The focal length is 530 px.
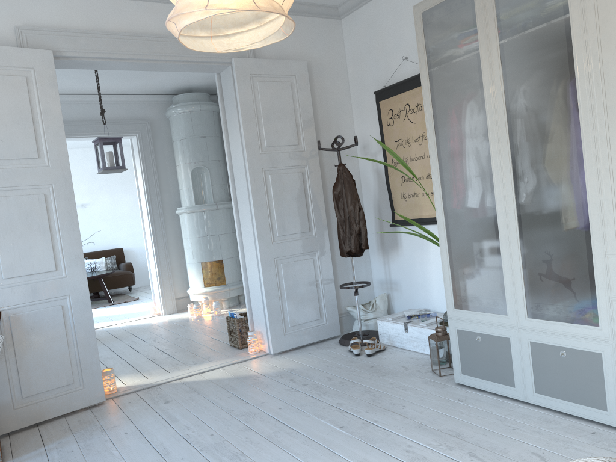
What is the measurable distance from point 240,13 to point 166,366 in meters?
3.44

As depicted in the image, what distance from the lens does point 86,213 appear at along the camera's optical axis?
400 inches

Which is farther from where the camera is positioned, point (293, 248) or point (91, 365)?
point (293, 248)

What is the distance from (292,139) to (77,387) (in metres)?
2.41

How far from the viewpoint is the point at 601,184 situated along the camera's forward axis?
223cm

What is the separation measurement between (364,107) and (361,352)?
2.09 m

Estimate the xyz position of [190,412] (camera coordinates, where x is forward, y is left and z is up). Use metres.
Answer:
(3.22, 0.71, -1.04)

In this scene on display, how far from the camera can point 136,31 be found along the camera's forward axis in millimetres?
3793

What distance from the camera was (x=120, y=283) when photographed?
9518mm

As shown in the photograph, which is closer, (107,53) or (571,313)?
(107,53)

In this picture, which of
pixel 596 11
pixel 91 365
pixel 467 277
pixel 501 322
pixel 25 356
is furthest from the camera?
pixel 467 277

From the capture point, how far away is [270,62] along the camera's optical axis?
14.0ft

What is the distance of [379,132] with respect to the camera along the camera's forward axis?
4.50m

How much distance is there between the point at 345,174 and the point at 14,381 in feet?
8.78

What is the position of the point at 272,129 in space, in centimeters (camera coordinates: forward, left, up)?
(425, 29, 89)

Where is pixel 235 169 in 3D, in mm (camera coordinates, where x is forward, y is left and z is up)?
(4366, 593, 585)

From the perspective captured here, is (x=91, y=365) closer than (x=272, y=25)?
No

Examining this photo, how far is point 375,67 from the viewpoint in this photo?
14.5 ft

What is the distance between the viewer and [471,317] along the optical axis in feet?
9.65

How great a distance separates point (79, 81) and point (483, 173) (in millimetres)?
4372

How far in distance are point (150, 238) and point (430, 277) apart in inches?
156

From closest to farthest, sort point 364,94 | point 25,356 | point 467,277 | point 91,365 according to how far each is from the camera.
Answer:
1. point 25,356
2. point 91,365
3. point 364,94
4. point 467,277

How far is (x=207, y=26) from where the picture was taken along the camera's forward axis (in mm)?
1497
